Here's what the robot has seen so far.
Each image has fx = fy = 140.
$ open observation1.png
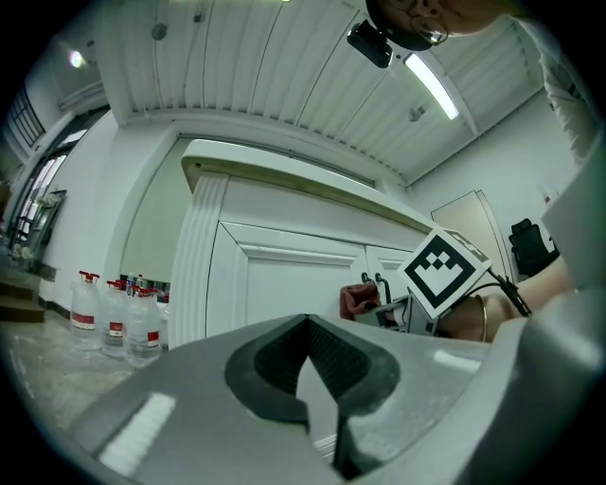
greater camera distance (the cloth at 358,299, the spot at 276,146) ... The spot at 276,146.
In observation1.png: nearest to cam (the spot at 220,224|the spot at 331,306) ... The spot at 220,224.
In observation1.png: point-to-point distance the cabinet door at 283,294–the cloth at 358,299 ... 11.8 cm.
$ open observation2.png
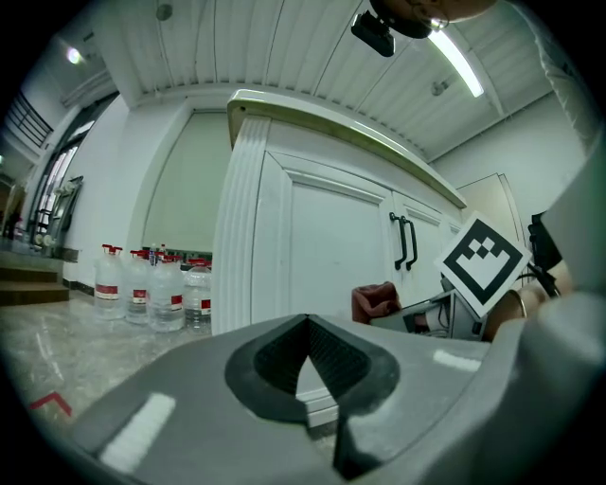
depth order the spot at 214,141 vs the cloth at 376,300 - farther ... The spot at 214,141.
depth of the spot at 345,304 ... 21.5 cm.
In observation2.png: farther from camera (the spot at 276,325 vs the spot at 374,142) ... The spot at 374,142.
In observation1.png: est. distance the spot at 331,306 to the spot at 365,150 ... 283.9 cm.
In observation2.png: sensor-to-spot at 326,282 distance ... 21.0 cm.
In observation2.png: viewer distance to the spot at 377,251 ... 25.6 cm.
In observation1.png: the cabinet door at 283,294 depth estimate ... 20.5 cm.
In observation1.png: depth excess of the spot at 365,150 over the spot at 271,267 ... 196.3 cm.
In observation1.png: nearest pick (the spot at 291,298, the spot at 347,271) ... The spot at 291,298.
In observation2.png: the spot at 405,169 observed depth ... 33.4 cm.
